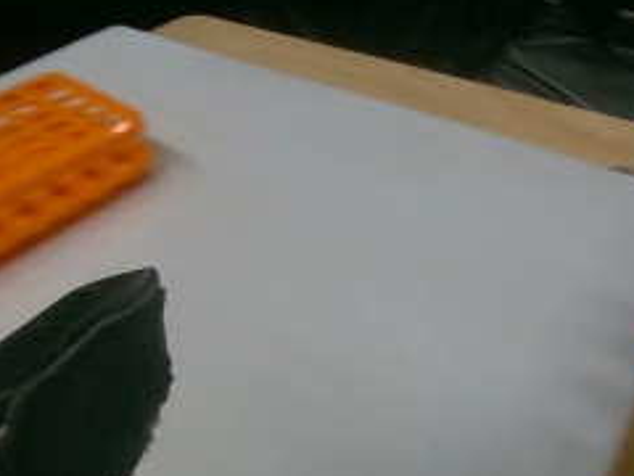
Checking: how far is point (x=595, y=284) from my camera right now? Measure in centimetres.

28.5 cm

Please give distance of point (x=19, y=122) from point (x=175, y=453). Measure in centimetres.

26.2 cm

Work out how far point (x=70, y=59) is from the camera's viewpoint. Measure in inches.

23.8 in

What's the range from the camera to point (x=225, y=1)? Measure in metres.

1.608 m

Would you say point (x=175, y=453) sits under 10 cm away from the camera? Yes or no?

No

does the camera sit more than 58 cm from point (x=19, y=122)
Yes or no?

No

